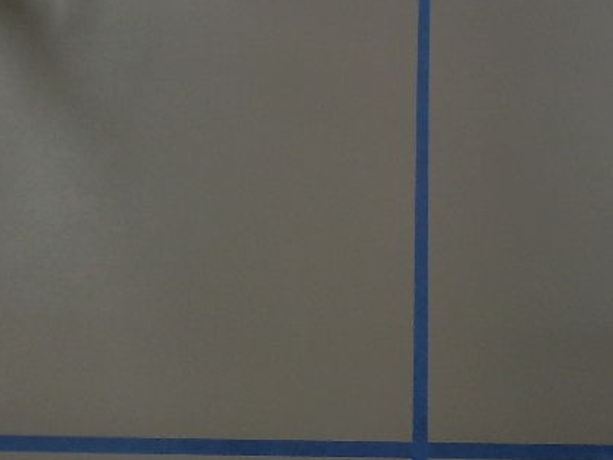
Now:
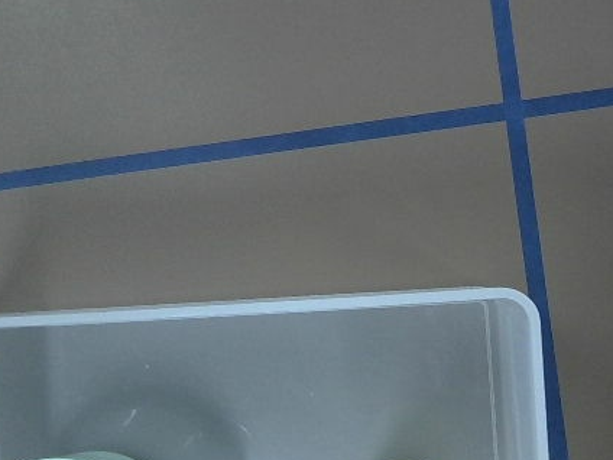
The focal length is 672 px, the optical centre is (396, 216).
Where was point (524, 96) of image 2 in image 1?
[430, 438]
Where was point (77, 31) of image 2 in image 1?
[66, 320]
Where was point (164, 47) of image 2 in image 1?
[136, 346]
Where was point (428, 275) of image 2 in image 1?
out of view
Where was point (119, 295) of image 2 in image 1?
out of view
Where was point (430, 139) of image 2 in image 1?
out of view
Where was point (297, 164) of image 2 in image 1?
out of view
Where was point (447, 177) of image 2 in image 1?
out of view
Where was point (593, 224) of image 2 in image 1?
out of view
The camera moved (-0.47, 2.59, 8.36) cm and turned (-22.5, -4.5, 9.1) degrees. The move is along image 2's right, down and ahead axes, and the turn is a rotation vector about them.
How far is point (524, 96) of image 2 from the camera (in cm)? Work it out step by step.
In image 1: (430, 438)
Lens distortion: small
Corrected for the turn = (430, 438) rotated by (22.5, 4.5, -9.1) degrees = (494, 156)
Disparity in y = 156 - 96 = 60 px
Pixels from centre = 156 - 216 = -60 px
Depth = (focal length * move down - pixels from centre * move ahead) / disparity = (672 * 2.59 - (-60) * 8.36) / 60 = (1740.48 - (-501.6)) / 60 = 2242.08 / 60 = 37.4 cm
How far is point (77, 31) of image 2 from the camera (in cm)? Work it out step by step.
In image 1: (66, 320)
Lens distortion: small
Corrected for the turn = (66, 320) rotated by (22.5, 4.5, -9.1) degrees = (128, 100)
Disparity in y = 100 - 31 = 69 px
Pixels from centre = 100 - 216 = -116 px
Depth = (focal length * move down - pixels from centre * move ahead) / disparity = (672 * 2.59 - (-116) * 8.36) / 69 = (1740.48 - (-969.76)) / 69 = 2710.24 / 69 = 39.3 cm
